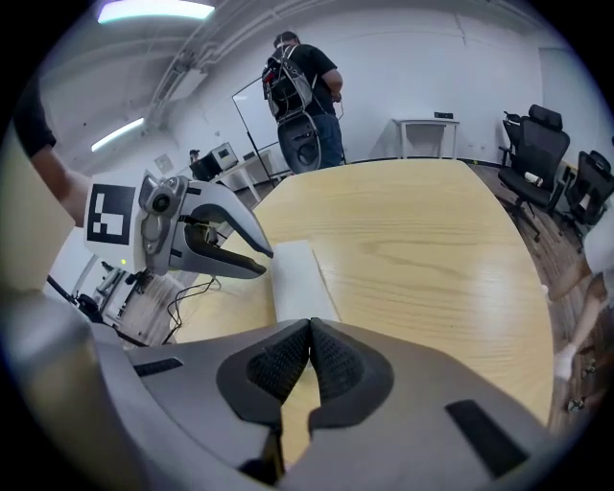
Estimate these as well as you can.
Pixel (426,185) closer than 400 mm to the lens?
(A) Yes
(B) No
A
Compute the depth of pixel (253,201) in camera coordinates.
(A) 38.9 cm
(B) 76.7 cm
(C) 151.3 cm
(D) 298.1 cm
D
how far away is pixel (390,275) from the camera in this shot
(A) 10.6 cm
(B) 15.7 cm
B
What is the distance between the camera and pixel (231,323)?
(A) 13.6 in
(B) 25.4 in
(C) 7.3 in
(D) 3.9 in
C
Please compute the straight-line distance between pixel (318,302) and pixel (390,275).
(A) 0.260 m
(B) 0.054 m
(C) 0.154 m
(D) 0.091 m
D
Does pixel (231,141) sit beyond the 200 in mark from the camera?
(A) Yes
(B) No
B
